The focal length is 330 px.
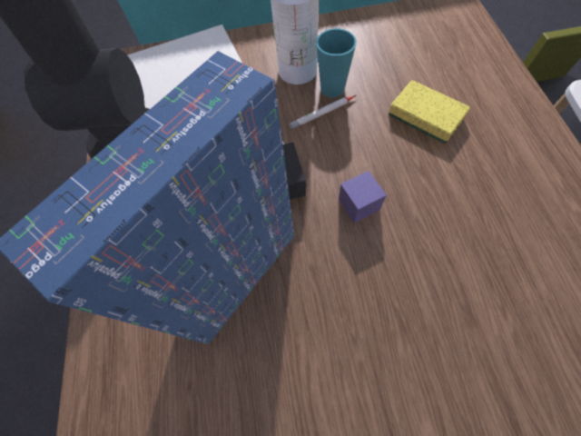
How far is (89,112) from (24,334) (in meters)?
1.13

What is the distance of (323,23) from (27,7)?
1.739 feet

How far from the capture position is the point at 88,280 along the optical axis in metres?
0.18

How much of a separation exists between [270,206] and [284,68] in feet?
1.20

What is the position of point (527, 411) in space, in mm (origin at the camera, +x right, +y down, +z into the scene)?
(277, 226, 382)

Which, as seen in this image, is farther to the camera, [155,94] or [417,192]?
[155,94]

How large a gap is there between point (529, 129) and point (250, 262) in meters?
0.52

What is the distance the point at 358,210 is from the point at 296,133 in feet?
0.66

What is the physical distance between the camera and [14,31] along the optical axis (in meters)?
0.37

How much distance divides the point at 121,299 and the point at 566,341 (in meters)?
0.51

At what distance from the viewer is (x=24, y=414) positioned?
3.435ft

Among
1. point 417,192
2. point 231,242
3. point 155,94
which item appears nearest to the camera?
point 231,242

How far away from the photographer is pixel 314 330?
434 millimetres

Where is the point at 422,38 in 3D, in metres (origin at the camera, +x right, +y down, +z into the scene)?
(0.266, -0.361, 0.659)

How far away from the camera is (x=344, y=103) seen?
1.932ft

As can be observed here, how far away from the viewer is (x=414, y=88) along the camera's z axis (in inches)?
22.41

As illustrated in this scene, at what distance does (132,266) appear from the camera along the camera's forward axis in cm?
21.1

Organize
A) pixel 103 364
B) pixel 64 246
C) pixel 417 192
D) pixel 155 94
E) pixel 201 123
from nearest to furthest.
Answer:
pixel 64 246 → pixel 201 123 → pixel 103 364 → pixel 417 192 → pixel 155 94

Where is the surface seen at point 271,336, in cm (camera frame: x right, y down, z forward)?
(-2.5, 15.7, 43.4)

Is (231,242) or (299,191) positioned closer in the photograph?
(231,242)

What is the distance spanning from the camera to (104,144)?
1.701ft

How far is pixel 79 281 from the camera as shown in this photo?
180 millimetres
